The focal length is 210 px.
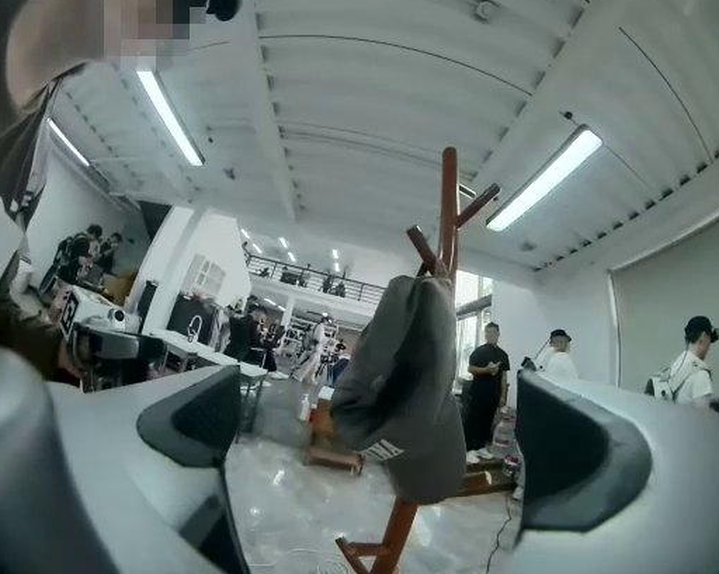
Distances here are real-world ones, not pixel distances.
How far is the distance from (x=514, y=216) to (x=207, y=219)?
13.101 feet

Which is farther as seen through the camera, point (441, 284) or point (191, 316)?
point (191, 316)

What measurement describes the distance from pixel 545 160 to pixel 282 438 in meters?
3.825

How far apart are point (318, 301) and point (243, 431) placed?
134.80 inches

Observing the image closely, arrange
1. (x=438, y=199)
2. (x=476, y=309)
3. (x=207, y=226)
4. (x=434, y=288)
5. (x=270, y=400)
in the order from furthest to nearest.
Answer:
1. (x=476, y=309)
2. (x=207, y=226)
3. (x=270, y=400)
4. (x=438, y=199)
5. (x=434, y=288)

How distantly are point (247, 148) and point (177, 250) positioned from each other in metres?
1.869

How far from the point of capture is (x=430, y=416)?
0.592 ft

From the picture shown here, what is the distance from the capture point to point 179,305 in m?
2.610

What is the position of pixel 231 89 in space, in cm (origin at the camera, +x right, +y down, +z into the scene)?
(-112.6, -164.9, 120.9)

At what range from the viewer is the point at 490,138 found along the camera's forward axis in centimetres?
122.1

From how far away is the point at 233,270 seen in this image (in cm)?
513.7

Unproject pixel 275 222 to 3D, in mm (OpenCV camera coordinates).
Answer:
(-1189, -898, 2812)

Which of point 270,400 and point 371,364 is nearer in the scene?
point 371,364

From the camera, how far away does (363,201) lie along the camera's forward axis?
2382 mm

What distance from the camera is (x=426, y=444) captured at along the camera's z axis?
0.592 ft

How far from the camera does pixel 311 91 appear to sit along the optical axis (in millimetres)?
1210

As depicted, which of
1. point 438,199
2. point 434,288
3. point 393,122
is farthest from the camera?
point 438,199

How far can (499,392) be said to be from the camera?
7.234 feet

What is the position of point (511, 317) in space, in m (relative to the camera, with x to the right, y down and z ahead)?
(2.781, 0.616, 3.380)

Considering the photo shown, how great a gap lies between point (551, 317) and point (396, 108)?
133.58 inches

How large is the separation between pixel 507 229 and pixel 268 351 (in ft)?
12.417

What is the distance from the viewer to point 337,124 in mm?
1463

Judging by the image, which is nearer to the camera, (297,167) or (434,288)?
(434,288)
